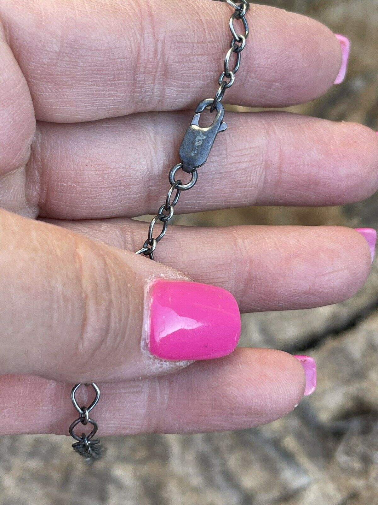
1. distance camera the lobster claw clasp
118 mm.
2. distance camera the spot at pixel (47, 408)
119 mm.
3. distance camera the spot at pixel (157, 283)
102 mm.
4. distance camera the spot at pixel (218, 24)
121 mm.
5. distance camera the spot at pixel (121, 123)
125 mm.
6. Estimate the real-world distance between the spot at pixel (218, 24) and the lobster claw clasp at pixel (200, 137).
19 mm.
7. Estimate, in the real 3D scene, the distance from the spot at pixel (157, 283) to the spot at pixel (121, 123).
35 mm.
